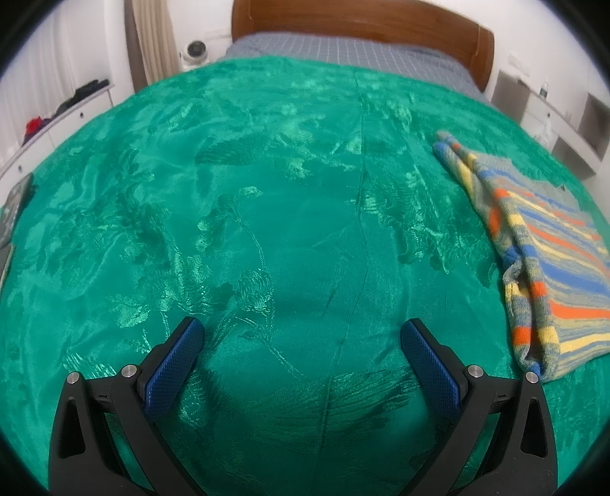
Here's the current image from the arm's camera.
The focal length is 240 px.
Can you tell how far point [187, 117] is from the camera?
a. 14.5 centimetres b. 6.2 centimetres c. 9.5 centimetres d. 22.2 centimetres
d
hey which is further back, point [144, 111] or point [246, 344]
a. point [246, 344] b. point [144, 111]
b
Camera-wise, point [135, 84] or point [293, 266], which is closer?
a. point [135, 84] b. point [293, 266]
b
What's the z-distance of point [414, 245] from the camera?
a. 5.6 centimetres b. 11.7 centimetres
b
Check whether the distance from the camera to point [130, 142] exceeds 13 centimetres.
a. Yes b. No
a
